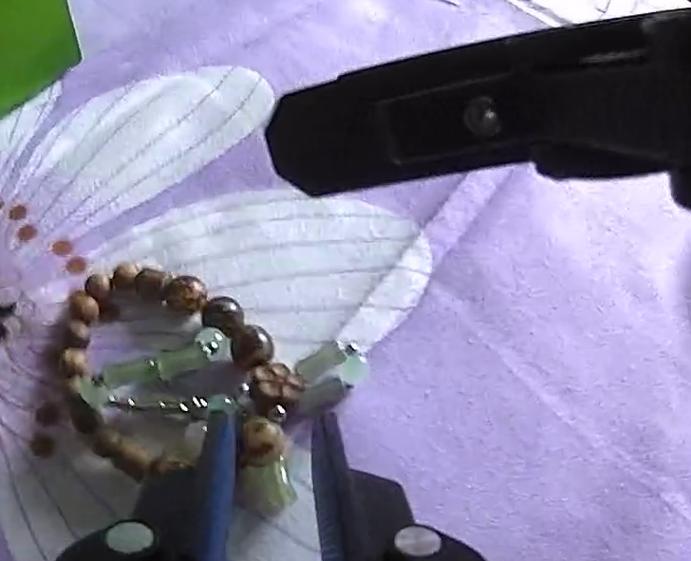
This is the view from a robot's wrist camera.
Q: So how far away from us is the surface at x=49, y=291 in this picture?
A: 15.0 centimeters or so.
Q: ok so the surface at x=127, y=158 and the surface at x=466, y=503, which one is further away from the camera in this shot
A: Probably the surface at x=127, y=158.
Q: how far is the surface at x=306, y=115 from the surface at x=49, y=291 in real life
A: Roughly 10.1 centimeters in a straight line.
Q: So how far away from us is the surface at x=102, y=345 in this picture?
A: It's about 14.5 centimeters away.
